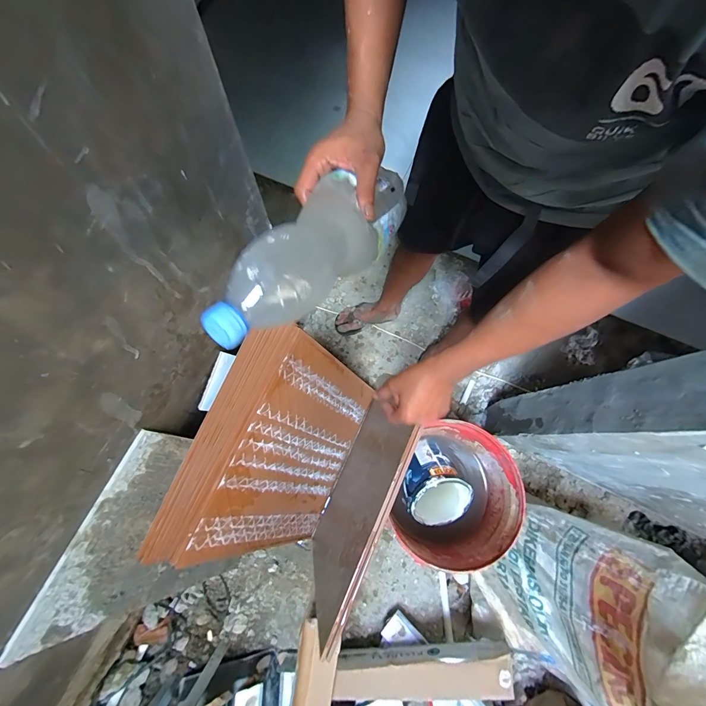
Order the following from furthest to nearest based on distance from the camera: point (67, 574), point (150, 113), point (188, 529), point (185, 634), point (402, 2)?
point (185, 634)
point (188, 529)
point (67, 574)
point (402, 2)
point (150, 113)

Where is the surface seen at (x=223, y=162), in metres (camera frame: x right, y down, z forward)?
(-0.174, -0.257, 0.448)

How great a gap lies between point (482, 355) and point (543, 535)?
0.68 meters

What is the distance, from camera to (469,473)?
3.049 feet

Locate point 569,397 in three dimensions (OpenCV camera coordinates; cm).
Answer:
(46.3, 9.5, 71.1)

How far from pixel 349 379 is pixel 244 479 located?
0.38m

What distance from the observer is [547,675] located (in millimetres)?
976

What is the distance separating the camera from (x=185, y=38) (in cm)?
31.9

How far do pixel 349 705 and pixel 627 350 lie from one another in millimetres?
1507

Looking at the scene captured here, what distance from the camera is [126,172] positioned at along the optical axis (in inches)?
12.97

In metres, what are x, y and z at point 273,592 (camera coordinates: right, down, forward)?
(-0.245, 0.736, 1.020)

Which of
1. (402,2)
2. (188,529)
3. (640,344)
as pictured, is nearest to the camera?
(402,2)

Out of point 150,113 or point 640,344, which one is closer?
point 150,113

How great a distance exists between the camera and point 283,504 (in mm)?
864

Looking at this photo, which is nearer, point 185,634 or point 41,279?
point 41,279

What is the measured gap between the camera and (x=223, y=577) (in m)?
1.01

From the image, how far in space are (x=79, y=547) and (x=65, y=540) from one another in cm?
2.9

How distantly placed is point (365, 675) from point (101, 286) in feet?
3.76

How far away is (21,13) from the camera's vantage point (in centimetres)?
21.6

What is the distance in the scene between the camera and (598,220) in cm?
41.5

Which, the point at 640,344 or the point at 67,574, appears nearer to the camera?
the point at 67,574

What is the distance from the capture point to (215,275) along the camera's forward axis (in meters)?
0.54

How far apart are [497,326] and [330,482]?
83.4 centimetres
